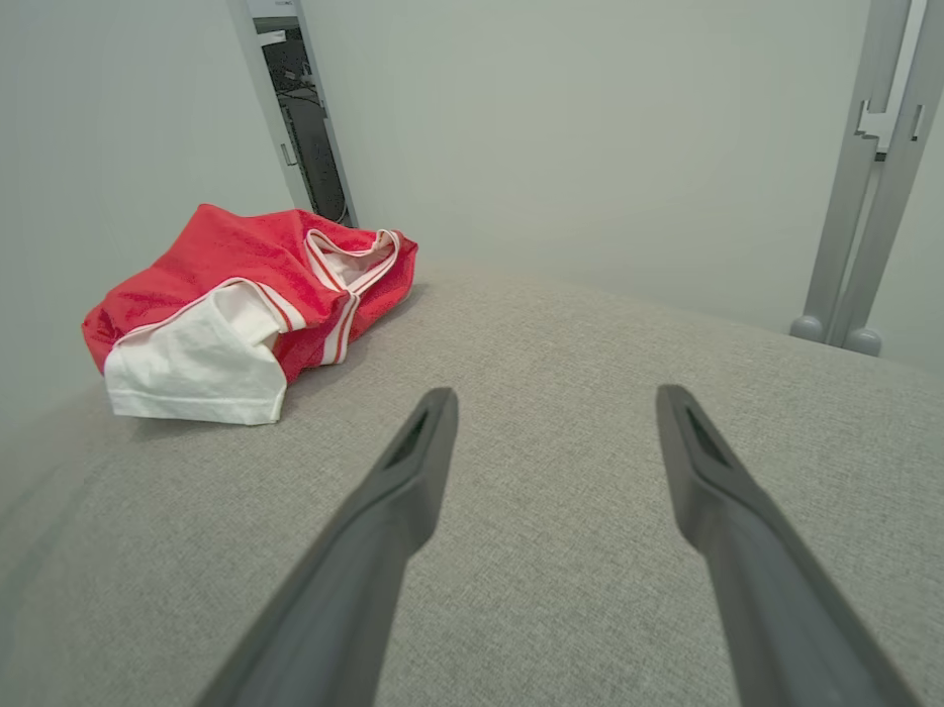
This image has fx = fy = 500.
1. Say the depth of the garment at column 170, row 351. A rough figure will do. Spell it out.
thirty-three centimetres
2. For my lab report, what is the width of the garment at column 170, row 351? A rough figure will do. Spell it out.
twenty-three centimetres
